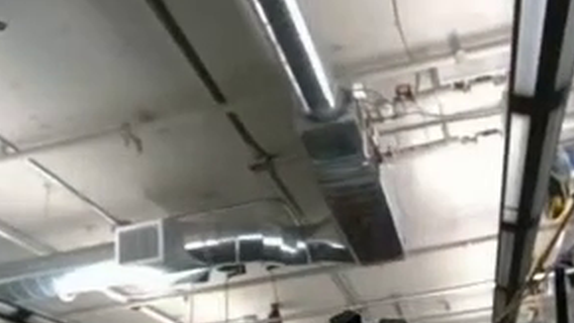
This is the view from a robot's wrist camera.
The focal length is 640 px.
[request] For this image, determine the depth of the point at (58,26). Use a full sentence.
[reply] The z-distance from the camera to the point at (58,26) is 2.13 meters.
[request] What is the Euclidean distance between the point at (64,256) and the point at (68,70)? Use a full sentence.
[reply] The point at (68,70) lies at a distance from the point at (64,256) of about 1.33 meters.
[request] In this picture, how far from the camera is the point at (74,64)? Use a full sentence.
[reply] The point at (74,64) is at a depth of 2.27 meters.
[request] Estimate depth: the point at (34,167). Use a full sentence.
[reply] The point at (34,167) has a depth from the camera of 2.72 meters.
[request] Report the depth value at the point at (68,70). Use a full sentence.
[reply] The camera's distance to the point at (68,70) comes out to 2.30 meters.
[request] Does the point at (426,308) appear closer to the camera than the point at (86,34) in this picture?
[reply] no
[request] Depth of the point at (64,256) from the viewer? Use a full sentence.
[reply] The range from the camera to the point at (64,256) is 3.29 meters.
